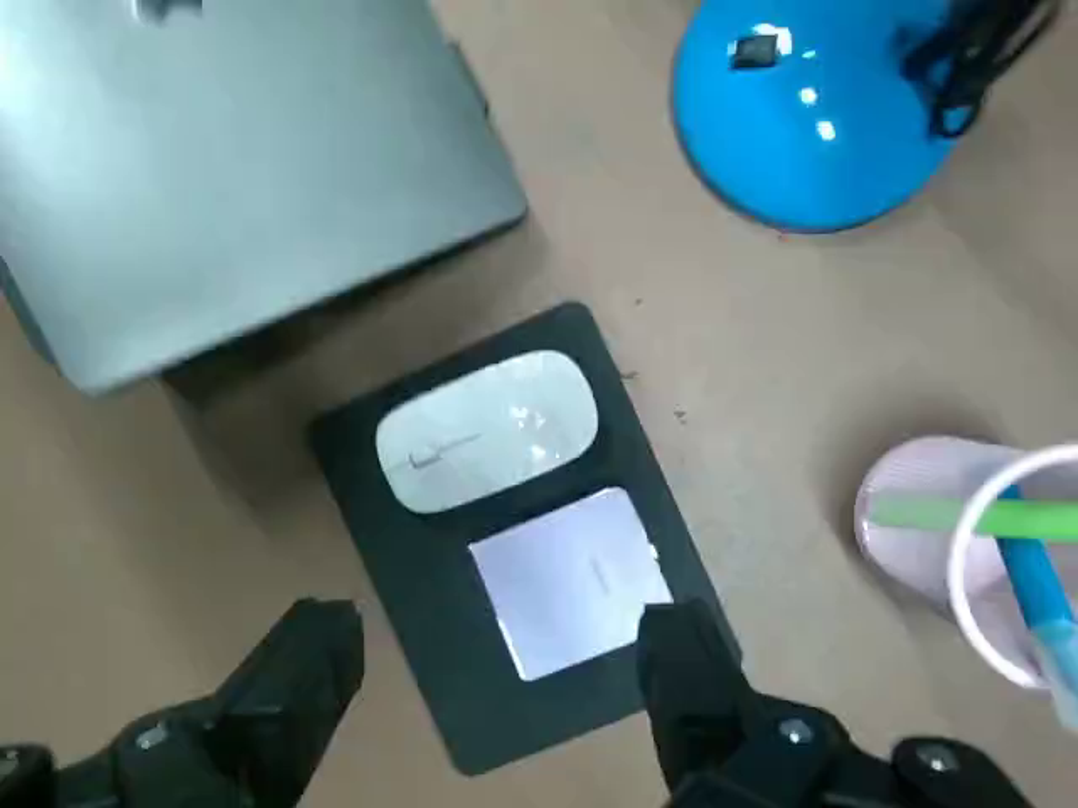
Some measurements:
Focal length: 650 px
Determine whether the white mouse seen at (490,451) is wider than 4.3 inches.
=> No
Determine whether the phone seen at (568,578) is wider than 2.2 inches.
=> Yes
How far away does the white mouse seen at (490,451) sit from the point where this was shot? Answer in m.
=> 0.309
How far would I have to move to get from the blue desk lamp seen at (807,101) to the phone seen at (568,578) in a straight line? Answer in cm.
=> 26.0
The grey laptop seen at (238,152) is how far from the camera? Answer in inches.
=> 11.0
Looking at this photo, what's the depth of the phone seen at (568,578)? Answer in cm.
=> 33.2
